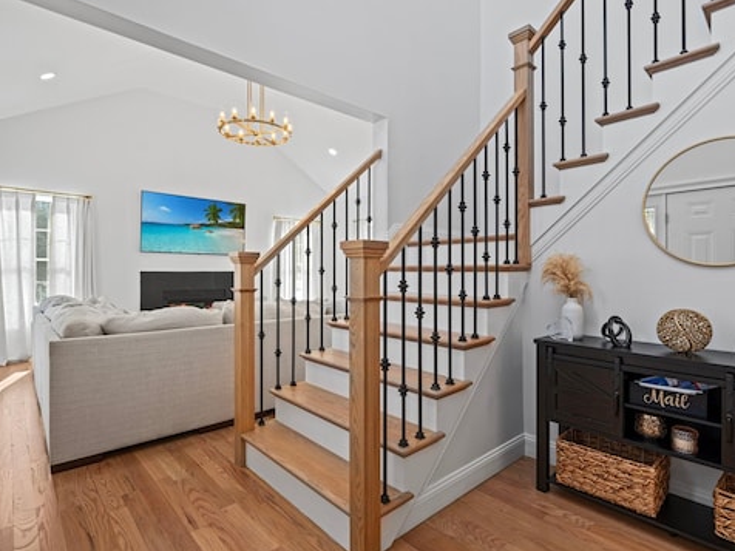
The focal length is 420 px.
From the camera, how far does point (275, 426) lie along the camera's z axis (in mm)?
2519

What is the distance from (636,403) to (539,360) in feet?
1.46

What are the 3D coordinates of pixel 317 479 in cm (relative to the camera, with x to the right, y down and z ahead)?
(-23, 92, 192)

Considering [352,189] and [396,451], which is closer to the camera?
[396,451]

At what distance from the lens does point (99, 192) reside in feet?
19.1

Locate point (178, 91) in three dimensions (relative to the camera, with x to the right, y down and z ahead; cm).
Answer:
(-281, -273, 618)

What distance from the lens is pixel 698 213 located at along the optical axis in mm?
1924

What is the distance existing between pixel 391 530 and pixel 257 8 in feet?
9.02

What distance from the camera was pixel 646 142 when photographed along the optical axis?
6.75 ft

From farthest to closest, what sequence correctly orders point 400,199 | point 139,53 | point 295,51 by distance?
point 139,53 > point 400,199 > point 295,51

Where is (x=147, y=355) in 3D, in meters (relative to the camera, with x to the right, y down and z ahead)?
(-1.40, 0.51, 2.69)

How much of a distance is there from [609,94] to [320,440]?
3.04 metres

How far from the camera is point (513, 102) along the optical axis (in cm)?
246

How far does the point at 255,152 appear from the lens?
24.3 feet

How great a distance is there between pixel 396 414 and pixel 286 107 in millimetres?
5196

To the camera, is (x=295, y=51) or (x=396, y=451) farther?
(x=295, y=51)

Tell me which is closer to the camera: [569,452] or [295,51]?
[569,452]

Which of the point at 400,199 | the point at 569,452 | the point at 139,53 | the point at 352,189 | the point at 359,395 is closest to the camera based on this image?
the point at 359,395

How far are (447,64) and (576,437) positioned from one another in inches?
115

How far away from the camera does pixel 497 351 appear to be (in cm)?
230

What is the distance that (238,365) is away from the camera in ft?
8.24

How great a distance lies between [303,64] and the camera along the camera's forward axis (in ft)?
8.35

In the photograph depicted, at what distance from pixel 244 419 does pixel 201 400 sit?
610 mm
